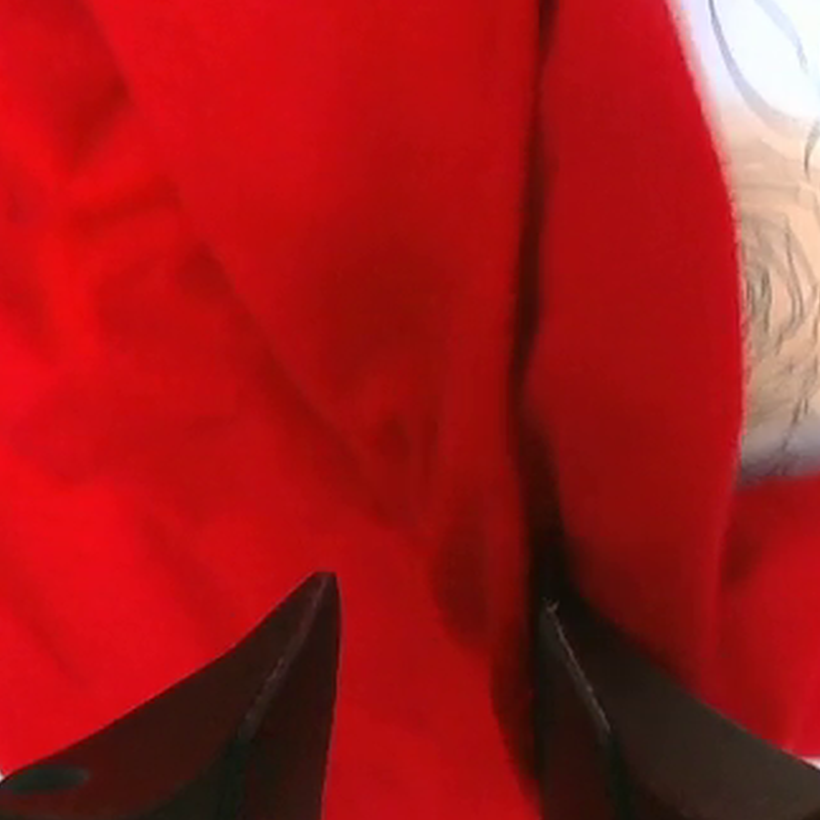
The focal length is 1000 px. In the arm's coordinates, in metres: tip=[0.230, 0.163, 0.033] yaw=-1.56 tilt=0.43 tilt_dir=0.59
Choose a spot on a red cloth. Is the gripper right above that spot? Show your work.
Red cloth: at (148, 234)
Spot straight below the gripper: (439, 571)
Offset right in the image ~ -0.048 m
Offset up in the image ~ 0.048 m
Image right, in the arm's axes = (cos(yaw), sin(yaw)) = (cos(-1.56), sin(-1.56)) = (0.011, -1.000)
Image up, in the arm's axes = (-sin(yaw), cos(yaw)) = (1.000, 0.011)
Move = offset right * image right + offset up * image up = -0.048 * (0.011, -1.000) + 0.048 * (1.000, 0.011) = (0.047, 0.049) m
Goal = tip + move = (0.230, 0.163) + (0.047, 0.049) = (0.277, 0.212) m
Distance to move = sqrt(0.047**2 + 0.049**2) = 0.068 m
Lined up (within 0.02 m)? 0.068 >= 0.02, so no
